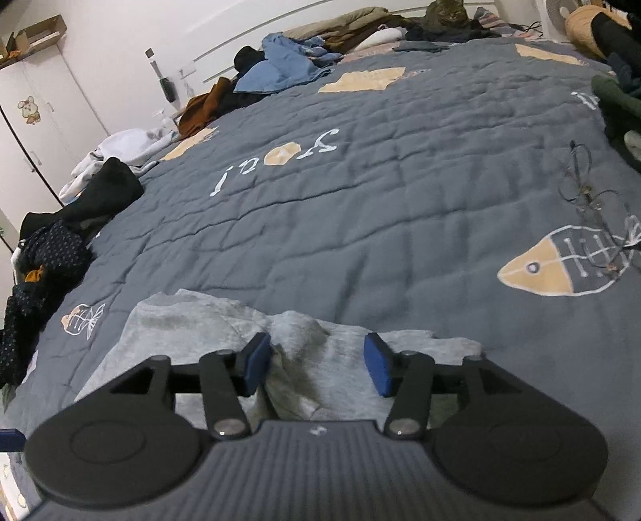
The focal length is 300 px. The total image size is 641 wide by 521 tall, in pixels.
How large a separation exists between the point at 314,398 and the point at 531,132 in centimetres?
32.8

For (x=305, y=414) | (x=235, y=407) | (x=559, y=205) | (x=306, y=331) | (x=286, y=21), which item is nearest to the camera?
(x=235, y=407)

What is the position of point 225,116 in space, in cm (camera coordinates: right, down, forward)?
(-31.2, -51.5, 88.0)

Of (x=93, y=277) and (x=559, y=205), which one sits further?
(x=93, y=277)

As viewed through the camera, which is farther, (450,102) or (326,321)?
(450,102)

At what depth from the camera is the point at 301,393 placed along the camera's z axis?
12.4 centimetres

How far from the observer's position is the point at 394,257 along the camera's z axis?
0.666ft

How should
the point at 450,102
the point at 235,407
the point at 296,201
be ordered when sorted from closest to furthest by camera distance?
the point at 235,407, the point at 296,201, the point at 450,102

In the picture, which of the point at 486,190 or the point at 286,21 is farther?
the point at 286,21

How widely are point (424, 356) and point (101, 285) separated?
443 mm

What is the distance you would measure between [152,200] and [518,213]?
57.5 centimetres

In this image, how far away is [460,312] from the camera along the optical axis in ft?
0.507

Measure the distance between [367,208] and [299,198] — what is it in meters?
0.083

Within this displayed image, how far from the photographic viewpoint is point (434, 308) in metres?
0.164

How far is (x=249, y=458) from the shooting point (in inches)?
1.91

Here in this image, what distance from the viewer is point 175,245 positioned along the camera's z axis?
0.342 meters

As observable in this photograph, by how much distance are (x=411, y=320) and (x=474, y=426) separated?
0.115m

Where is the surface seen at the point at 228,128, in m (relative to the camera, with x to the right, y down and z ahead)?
(-0.239, -0.374, 0.705)

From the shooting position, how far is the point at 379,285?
0.632 feet

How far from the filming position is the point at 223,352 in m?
0.098

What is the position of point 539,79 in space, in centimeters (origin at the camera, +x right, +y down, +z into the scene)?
(38.2, -32.8, 32.6)

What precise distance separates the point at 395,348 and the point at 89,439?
0.395 ft

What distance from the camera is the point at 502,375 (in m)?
0.074
